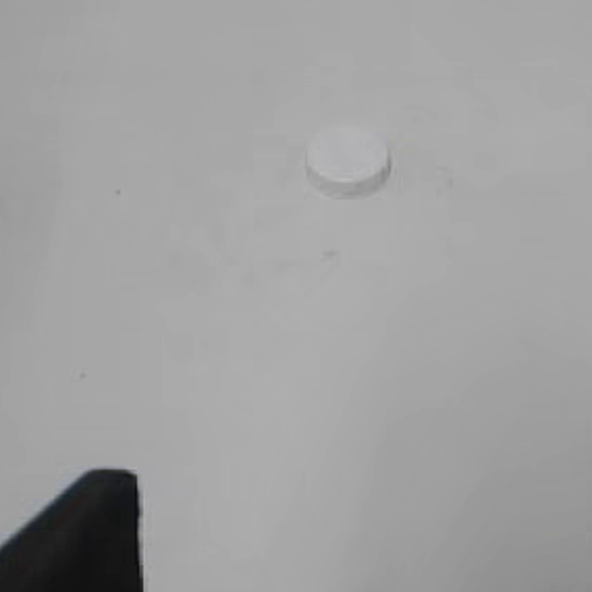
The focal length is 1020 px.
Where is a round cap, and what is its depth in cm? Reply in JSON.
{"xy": [347, 156], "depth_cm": 49.2}
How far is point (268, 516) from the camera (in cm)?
38.2
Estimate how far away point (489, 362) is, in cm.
42.7
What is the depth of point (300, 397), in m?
0.414
